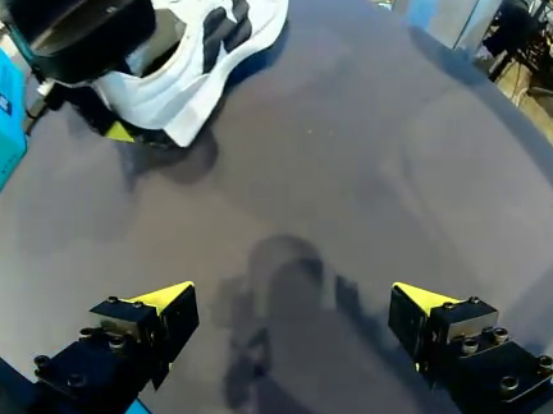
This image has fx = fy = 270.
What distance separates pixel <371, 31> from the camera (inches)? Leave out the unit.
12.9
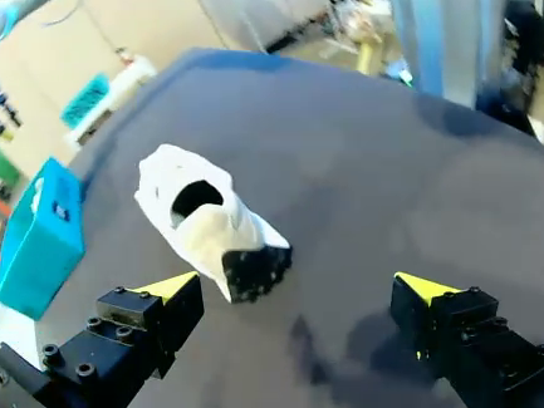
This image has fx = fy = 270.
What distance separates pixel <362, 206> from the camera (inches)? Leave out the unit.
11.3
